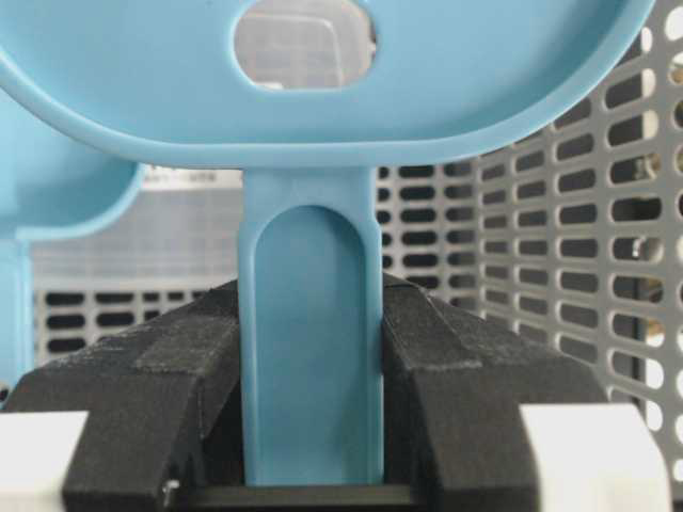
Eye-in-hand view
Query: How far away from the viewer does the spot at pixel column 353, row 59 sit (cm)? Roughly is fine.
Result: Around 37 centimetres
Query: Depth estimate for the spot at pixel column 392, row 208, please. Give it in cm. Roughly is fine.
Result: Around 42 centimetres
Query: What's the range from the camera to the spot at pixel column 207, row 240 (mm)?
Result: Around 358 millimetres
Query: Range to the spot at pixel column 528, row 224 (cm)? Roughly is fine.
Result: Around 38 centimetres
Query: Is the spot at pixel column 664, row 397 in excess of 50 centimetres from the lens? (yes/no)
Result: No
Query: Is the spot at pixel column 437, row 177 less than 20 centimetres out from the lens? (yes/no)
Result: No
